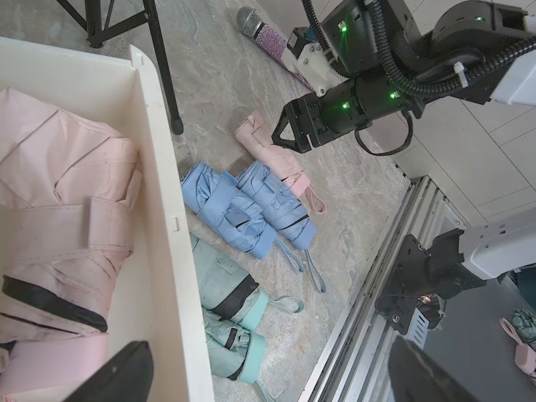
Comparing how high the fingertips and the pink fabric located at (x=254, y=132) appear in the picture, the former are lower.
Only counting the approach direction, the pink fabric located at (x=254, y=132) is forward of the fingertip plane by 40 cm.
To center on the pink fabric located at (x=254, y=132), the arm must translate left.
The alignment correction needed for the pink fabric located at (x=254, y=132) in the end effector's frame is 3 cm left and 4 cm down.
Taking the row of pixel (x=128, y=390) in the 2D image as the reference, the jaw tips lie above it.
